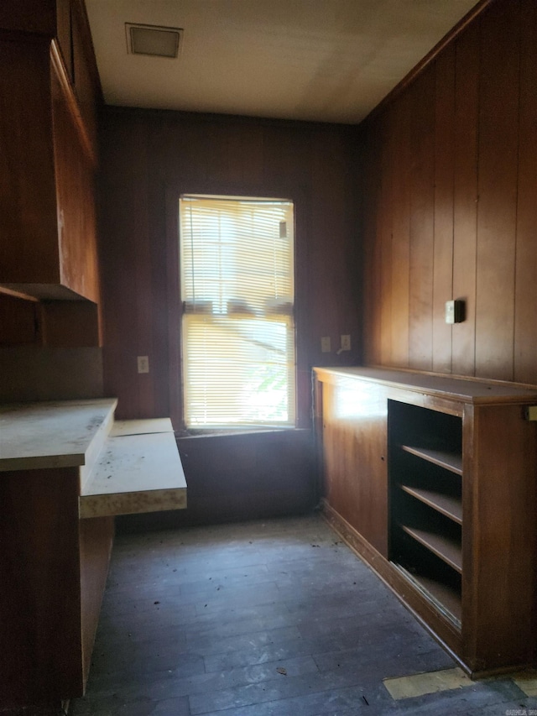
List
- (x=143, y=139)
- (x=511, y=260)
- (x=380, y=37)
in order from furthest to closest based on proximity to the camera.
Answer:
(x=143, y=139)
(x=380, y=37)
(x=511, y=260)

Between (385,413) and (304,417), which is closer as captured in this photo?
(385,413)

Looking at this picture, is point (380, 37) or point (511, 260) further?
point (380, 37)

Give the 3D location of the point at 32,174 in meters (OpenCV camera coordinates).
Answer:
(-0.82, -0.64, 1.59)

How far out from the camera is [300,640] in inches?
71.6

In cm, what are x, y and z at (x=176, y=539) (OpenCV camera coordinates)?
(-56, 110, 278)

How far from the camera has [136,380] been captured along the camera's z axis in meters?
2.91

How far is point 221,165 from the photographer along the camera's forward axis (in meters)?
2.96

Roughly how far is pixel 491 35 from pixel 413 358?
152 cm

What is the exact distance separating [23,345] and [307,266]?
5.90ft

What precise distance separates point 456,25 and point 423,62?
280mm

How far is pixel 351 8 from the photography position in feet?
6.63

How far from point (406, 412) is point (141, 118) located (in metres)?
2.37

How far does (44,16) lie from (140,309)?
1.61 metres

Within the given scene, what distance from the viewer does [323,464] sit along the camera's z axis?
3076 millimetres

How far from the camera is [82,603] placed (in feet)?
5.04

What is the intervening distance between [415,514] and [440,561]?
247mm

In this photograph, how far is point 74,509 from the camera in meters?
1.47

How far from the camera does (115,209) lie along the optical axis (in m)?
2.84

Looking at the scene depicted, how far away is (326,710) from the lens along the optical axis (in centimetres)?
148

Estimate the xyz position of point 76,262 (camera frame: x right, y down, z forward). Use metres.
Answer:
(-0.83, -0.42, 1.99)

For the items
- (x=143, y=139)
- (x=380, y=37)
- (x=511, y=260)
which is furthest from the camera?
(x=143, y=139)
